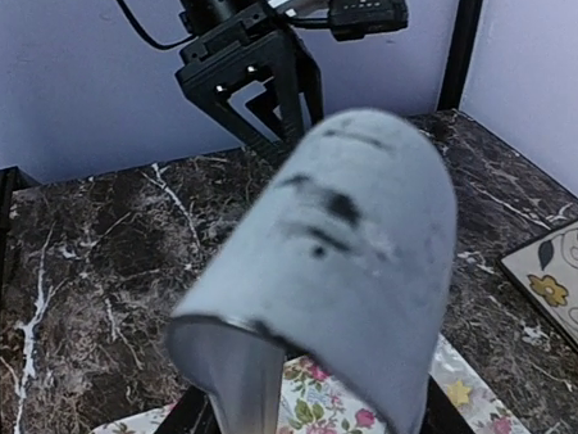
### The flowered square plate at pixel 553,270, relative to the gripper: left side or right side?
Horizontally, the flowered square plate at pixel 553,270 is offset from the gripper to the right.

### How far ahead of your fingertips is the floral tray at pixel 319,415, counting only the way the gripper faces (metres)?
The along-axis distance from the fingertips to the floral tray at pixel 319,415 works out to 0.114 m.

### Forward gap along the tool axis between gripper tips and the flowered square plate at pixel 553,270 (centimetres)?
Depth-wise, along the approach, the flowered square plate at pixel 553,270 lies in front of the fingers by 26.2 cm.

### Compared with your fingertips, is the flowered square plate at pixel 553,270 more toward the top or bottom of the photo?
The flowered square plate at pixel 553,270 is nearer the top of the photo than the fingertips.

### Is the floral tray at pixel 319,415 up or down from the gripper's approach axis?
For pointing at the floral tray at pixel 319,415, the required vertical shift in the end effector's frame is down.

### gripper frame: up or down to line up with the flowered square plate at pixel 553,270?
In the gripper's frame, the vertical direction toward the flowered square plate at pixel 553,270 is down.

